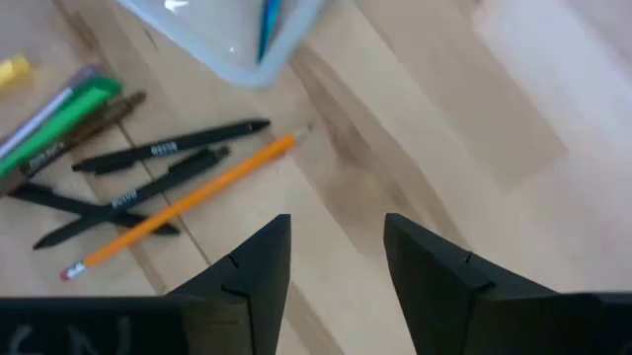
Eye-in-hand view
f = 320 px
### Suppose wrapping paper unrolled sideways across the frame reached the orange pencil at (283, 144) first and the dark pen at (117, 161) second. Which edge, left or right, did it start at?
right

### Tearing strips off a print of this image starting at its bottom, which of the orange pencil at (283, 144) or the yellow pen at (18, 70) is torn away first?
the orange pencil

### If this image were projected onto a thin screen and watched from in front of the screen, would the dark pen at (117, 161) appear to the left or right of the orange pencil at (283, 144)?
left

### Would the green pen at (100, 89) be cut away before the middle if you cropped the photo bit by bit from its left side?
yes

